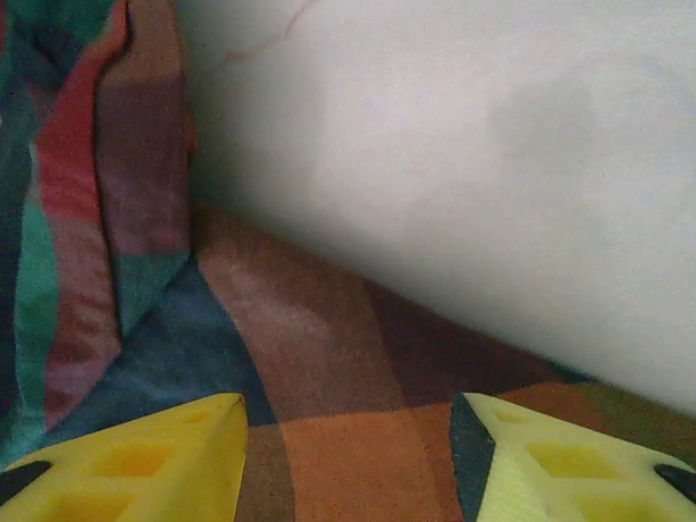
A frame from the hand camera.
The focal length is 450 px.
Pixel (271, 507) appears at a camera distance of 16 centimetres.
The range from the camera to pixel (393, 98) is 14 centimetres.
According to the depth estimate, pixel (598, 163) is 13 centimetres from the camera.
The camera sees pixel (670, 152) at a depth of 12 centimetres.
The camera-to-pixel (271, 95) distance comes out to 16 centimetres.
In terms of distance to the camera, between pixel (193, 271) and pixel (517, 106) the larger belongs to pixel (193, 271).
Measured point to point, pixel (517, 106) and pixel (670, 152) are 4 centimetres apart.
